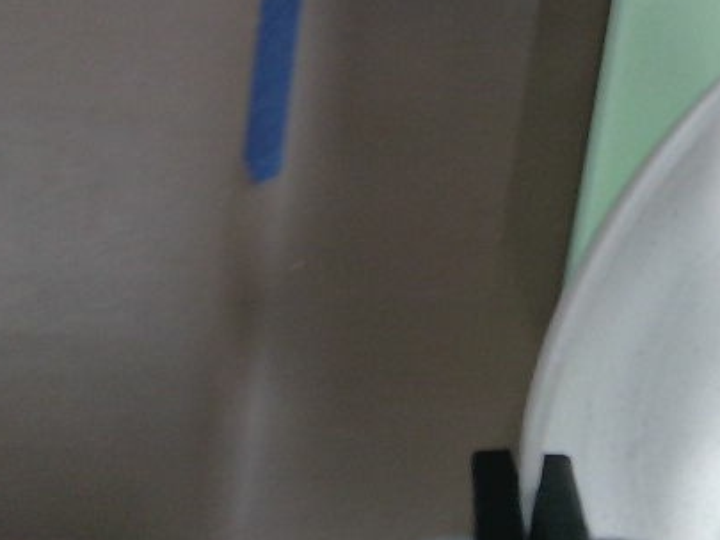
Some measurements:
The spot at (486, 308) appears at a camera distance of 24.4 centimeters.
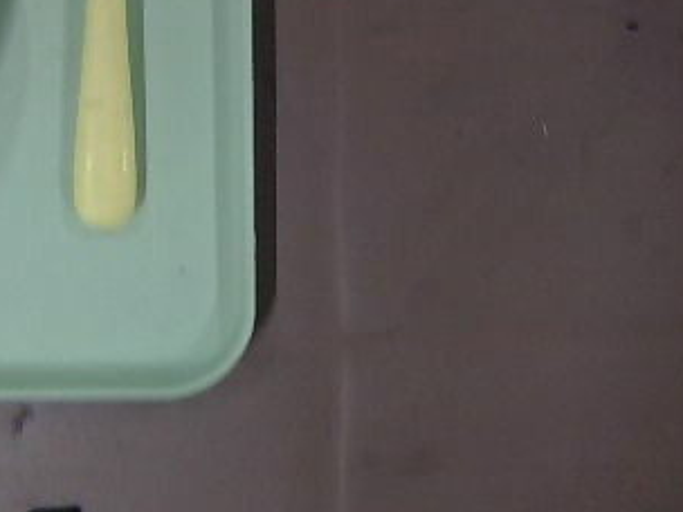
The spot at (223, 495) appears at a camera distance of 40.7 centimeters.
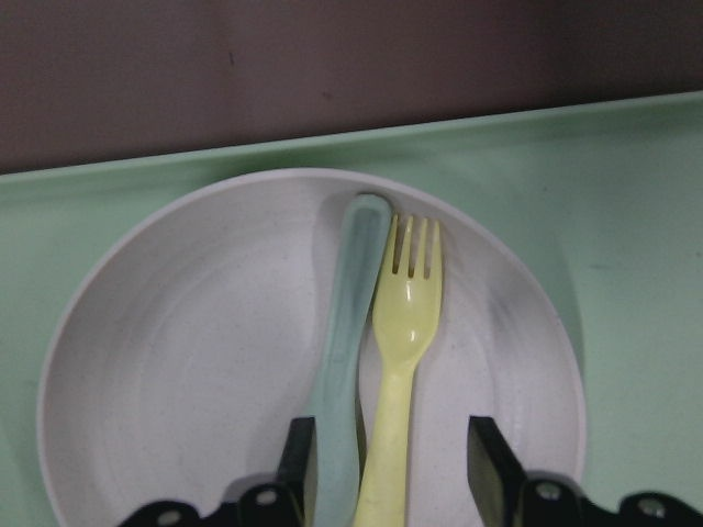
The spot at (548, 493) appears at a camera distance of 10.9 centimeters.
